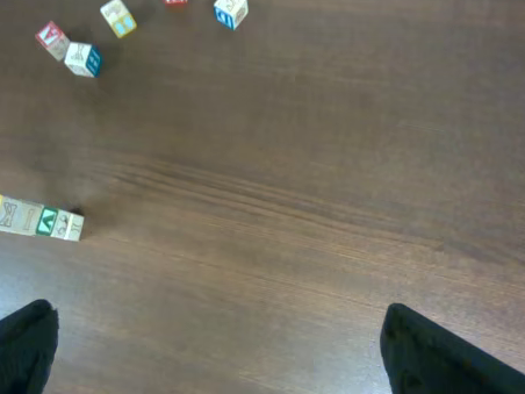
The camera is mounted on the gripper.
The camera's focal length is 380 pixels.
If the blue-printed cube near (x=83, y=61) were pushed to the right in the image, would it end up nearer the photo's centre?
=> yes
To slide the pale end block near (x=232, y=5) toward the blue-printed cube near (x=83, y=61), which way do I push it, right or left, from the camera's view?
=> left
